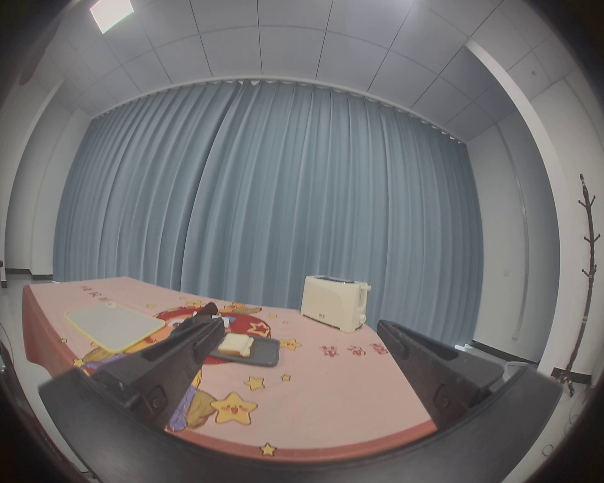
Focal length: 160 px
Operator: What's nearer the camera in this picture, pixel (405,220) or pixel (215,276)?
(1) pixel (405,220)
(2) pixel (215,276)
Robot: 2
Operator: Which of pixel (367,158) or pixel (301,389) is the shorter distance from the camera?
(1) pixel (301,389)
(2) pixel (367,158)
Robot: 1
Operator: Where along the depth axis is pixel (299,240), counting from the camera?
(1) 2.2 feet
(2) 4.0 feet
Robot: 2
